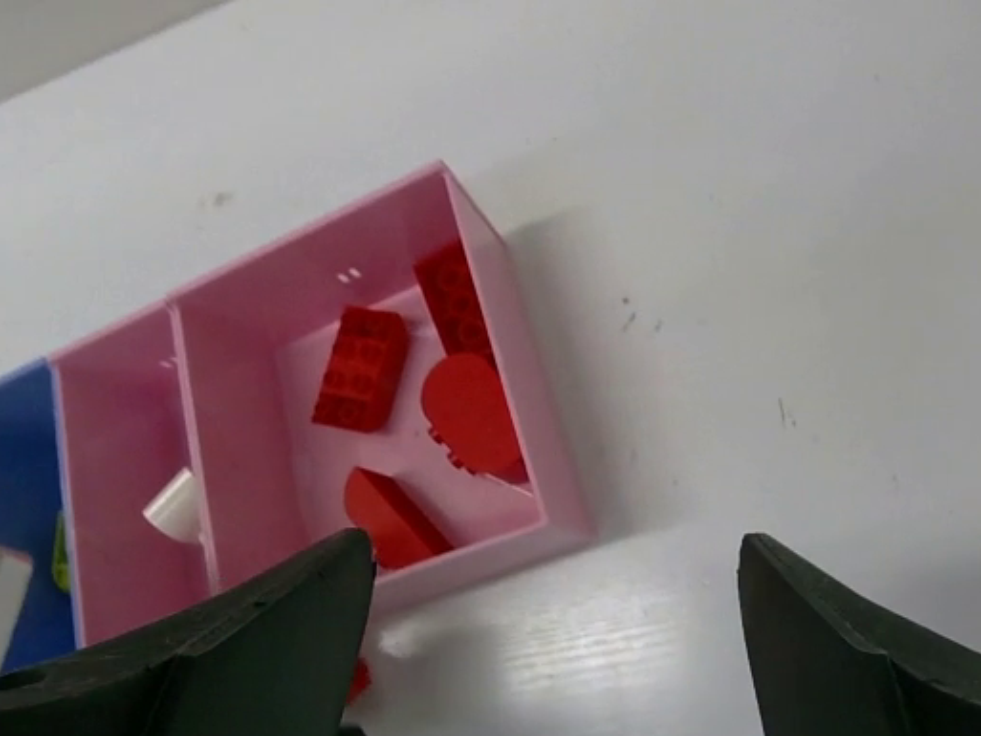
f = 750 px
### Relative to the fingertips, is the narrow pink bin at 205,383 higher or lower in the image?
higher

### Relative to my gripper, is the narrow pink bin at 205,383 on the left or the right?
left

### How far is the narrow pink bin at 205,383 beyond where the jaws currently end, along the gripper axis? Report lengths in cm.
16.8

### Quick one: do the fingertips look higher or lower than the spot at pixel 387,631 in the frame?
higher

